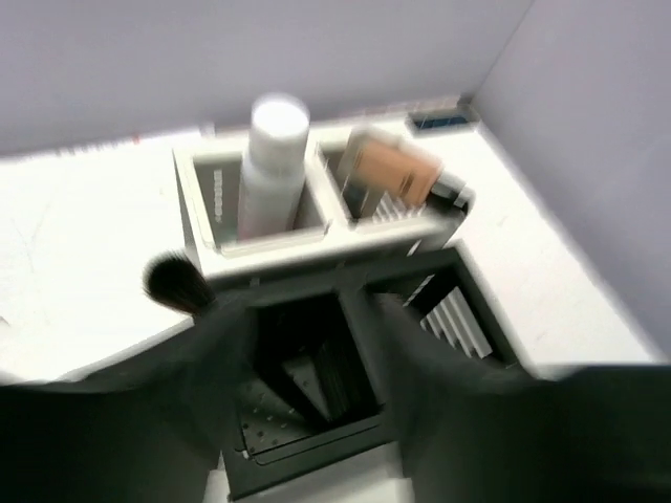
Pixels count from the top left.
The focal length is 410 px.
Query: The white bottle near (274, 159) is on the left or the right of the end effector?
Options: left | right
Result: left
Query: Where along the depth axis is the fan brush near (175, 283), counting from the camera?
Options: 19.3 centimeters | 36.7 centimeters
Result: 19.3 centimeters
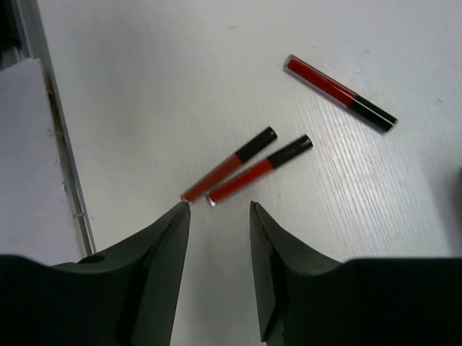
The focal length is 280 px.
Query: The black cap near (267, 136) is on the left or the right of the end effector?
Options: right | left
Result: right
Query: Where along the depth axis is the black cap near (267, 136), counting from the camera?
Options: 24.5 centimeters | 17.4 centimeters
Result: 24.5 centimeters
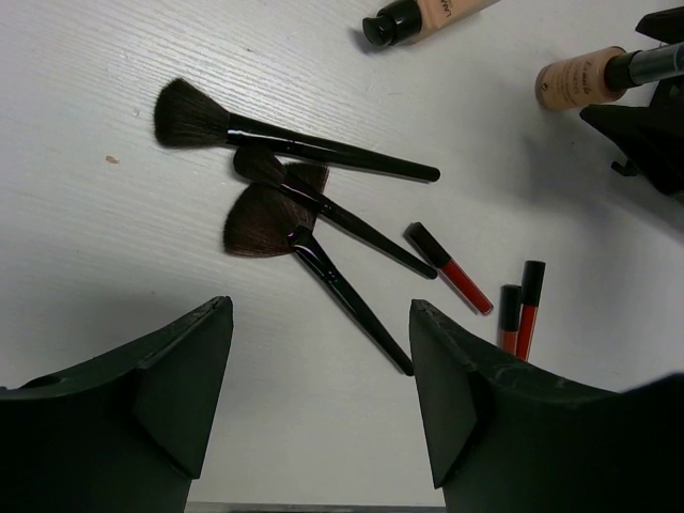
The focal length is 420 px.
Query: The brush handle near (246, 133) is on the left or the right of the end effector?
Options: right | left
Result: left
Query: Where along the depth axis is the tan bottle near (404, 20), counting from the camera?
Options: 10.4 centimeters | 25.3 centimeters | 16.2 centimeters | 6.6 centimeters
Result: 25.3 centimeters
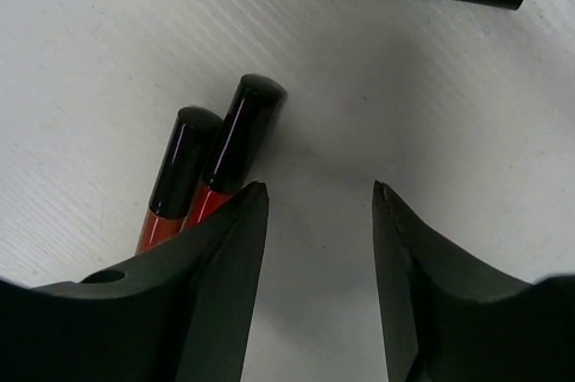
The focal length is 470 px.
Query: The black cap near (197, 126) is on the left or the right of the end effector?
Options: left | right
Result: left
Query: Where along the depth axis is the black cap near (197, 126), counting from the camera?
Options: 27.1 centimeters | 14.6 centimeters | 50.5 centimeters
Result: 14.6 centimeters
